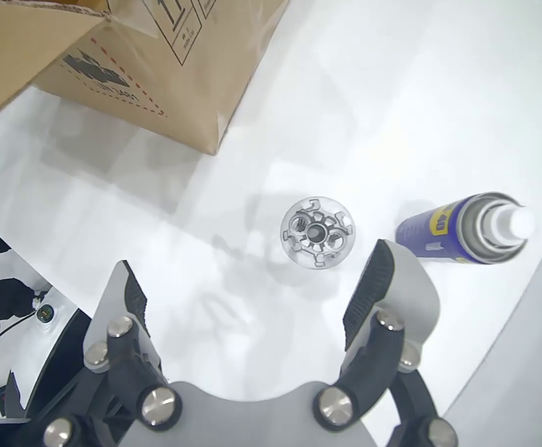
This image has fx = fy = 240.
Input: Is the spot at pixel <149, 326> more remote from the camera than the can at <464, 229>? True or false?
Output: True
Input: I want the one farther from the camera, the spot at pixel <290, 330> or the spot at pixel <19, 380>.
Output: The spot at pixel <19, 380>
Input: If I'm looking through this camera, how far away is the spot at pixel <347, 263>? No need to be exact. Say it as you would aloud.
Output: Twenty-four centimetres
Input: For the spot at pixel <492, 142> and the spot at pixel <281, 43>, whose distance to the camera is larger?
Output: The spot at pixel <281, 43>
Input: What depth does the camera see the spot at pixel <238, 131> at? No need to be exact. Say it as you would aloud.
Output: Twenty-seven centimetres
